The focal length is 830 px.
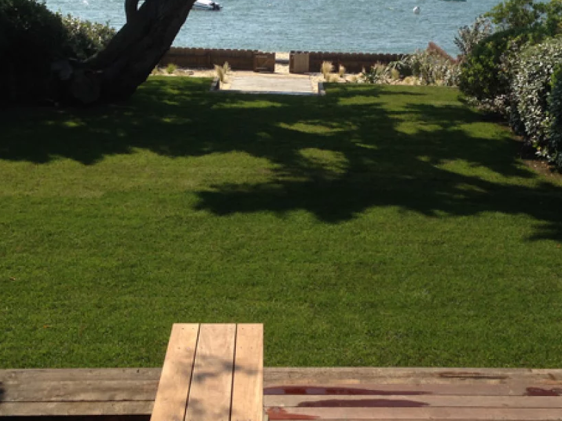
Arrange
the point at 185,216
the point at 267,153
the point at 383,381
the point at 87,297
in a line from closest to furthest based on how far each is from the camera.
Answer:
the point at 383,381 → the point at 87,297 → the point at 185,216 → the point at 267,153

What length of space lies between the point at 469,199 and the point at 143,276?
4086mm

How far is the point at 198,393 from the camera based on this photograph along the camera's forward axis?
346cm

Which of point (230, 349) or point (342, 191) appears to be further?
point (342, 191)

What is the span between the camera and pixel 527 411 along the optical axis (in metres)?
4.16

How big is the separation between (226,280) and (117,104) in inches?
323

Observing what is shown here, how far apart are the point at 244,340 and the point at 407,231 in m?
4.39

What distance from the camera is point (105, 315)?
599 centimetres

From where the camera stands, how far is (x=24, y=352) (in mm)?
5384

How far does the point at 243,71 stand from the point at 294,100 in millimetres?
7402

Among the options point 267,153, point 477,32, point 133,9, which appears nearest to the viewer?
point 267,153

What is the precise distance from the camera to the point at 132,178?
31.9 feet

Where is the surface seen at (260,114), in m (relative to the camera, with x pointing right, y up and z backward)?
(-0.34, 1.63, -13.98)

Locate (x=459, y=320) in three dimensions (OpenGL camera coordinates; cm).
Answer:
(131, -80, -603)

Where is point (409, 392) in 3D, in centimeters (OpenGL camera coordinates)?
(70, -98, -445)

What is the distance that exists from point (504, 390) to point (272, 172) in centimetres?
602

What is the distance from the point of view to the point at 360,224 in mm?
8238

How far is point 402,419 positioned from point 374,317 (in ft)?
6.69

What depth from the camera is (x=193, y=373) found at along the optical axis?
3.63 metres

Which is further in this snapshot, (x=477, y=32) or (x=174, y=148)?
(x=477, y=32)

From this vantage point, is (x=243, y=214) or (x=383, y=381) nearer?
(x=383, y=381)

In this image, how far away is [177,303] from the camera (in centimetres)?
621

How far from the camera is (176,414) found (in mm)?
3303
